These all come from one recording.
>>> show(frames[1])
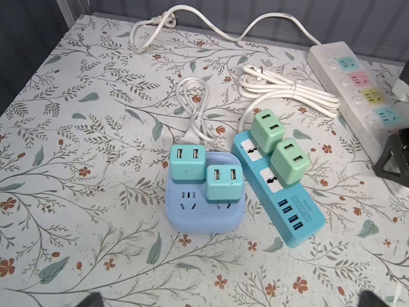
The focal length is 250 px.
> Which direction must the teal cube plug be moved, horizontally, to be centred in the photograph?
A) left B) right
A) left
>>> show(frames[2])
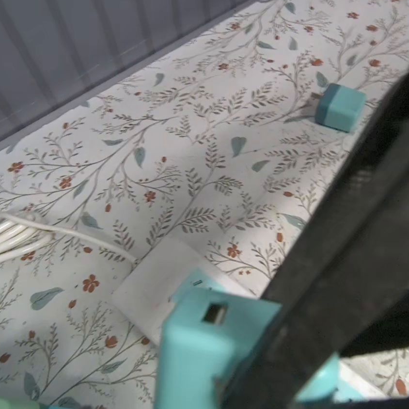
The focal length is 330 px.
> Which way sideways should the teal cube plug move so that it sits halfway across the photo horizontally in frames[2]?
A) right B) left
B) left
